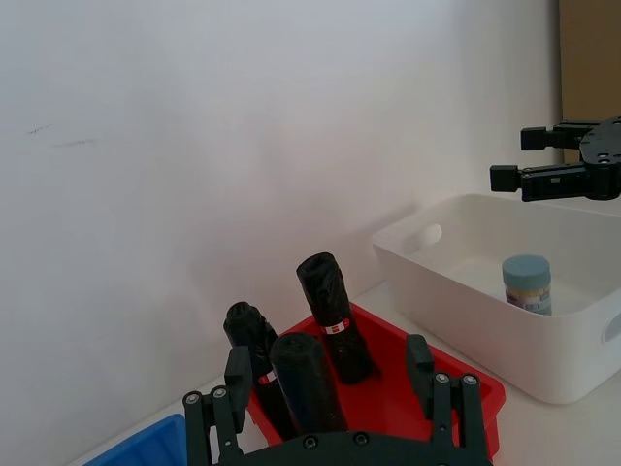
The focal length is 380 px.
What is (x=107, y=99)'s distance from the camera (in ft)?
1.372

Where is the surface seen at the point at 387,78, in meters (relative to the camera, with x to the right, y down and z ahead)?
(0.116, -0.229, 0.585)

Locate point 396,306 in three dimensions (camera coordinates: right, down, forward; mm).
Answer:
(125, 117, 569)

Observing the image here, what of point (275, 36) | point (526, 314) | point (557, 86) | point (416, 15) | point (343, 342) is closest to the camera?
point (526, 314)

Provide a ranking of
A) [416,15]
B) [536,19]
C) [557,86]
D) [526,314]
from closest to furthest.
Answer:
[526,314]
[416,15]
[536,19]
[557,86]

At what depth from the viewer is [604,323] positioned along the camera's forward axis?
1.018 feet

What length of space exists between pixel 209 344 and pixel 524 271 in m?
0.410

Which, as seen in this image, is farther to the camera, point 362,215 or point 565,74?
point 565,74

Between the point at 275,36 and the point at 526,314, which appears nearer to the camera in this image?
the point at 526,314

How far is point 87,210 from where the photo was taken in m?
0.429

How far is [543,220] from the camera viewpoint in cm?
49.5

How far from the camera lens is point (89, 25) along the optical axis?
398mm

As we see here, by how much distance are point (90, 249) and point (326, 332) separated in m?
0.285

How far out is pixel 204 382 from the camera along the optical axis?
0.535 metres

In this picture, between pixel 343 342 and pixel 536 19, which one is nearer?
pixel 343 342

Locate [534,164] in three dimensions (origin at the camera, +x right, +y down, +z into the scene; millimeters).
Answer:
(465, -132, 796)

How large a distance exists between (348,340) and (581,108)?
0.675 meters

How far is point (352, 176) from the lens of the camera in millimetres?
589

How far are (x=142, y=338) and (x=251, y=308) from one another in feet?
0.668

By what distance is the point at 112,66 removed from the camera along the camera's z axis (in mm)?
414

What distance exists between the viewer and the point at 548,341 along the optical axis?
12.57 inches

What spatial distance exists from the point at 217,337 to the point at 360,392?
212mm

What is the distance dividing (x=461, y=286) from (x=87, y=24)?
18.66 inches
